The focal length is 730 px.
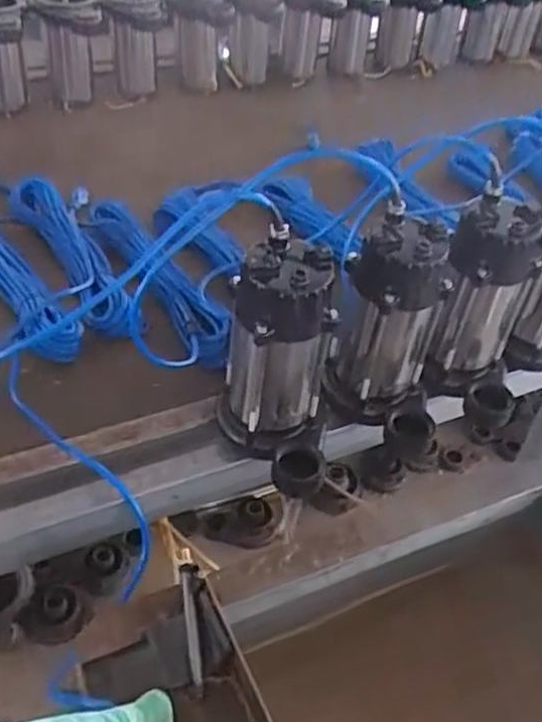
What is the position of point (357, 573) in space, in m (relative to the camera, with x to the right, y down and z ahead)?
(0.087, 0.214, 0.730)

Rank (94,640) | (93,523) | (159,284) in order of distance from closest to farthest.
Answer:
1. (94,640)
2. (93,523)
3. (159,284)

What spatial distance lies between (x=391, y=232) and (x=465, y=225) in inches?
3.33

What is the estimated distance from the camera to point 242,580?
69.3cm

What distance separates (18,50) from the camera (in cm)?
125.3

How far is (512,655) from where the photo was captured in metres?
0.736

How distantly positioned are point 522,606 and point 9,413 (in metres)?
0.580

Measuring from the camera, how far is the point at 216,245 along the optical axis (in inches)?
38.06

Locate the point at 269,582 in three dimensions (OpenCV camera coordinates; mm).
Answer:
(-1, 213, 699)

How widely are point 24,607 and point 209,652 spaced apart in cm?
91.6

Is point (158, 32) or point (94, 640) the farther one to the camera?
point (158, 32)

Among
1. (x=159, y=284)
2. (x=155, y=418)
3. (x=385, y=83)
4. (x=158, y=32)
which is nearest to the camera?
(x=155, y=418)

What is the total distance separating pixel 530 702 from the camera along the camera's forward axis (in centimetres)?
72.5

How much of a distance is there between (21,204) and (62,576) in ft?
2.524

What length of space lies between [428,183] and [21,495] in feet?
2.738

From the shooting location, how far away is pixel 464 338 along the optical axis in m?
0.850

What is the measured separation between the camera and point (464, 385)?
87.7 centimetres

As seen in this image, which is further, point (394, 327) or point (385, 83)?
point (385, 83)

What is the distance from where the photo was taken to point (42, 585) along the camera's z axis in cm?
146.1

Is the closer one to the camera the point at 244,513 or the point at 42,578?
the point at 42,578

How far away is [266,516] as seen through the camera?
1.633m

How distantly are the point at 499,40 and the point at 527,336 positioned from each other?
1.069m

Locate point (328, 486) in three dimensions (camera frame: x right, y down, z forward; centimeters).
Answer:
(12.6, 27.3, 157.4)
